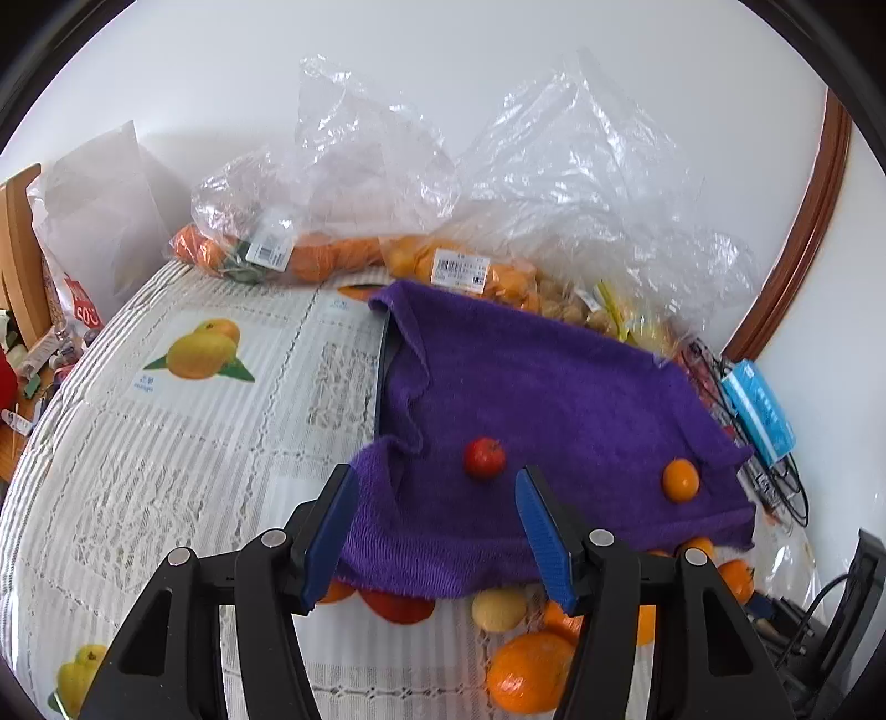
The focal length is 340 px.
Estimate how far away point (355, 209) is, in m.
0.210
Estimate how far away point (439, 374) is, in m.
0.244
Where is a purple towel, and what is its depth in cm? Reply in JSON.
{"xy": [582, 406], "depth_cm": 27.0}
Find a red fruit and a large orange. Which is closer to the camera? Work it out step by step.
Red fruit: pixel (484, 456), depth ≈ 18.2 cm
Large orange: pixel (558, 623), depth ≈ 12.3 cm
Comparison: 12.3 < 18.2
Answer: large orange
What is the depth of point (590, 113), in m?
0.144
